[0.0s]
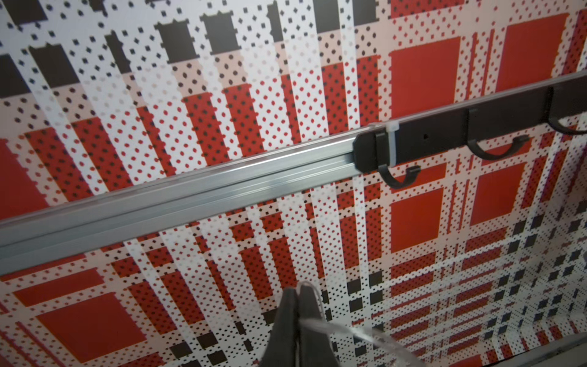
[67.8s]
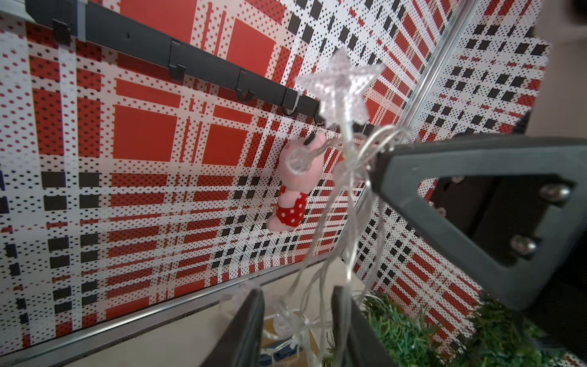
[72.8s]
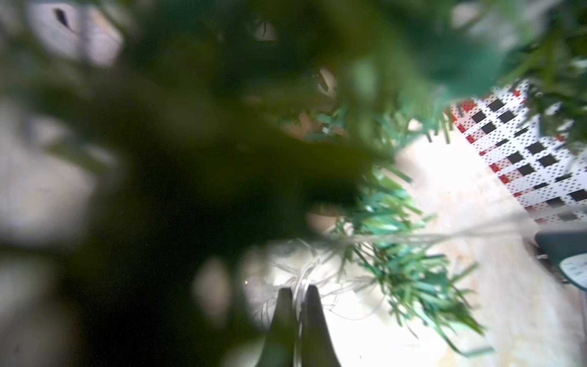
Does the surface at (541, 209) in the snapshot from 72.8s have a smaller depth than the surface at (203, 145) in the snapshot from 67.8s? No.
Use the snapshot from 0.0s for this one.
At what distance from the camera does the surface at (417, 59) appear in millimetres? 182 mm.
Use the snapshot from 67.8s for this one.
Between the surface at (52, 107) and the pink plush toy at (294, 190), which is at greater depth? The pink plush toy at (294, 190).
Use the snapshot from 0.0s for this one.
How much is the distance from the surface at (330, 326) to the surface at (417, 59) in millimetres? 207 mm.
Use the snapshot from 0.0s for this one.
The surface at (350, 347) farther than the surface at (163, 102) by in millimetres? 161 mm.
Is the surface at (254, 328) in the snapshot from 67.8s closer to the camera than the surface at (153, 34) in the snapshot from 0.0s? Yes.
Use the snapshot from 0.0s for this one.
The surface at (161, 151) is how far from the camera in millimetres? 166 mm.
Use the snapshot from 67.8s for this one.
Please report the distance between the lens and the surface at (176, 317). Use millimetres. 430 mm.
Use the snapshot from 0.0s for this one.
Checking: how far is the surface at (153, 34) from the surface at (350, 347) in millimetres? 417 mm.
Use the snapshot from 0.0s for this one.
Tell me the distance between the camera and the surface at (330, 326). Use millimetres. 72 mm.
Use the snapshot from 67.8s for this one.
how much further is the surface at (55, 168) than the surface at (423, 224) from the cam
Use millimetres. 170 mm.
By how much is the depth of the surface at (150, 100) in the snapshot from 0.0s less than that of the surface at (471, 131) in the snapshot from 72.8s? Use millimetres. 329 mm.
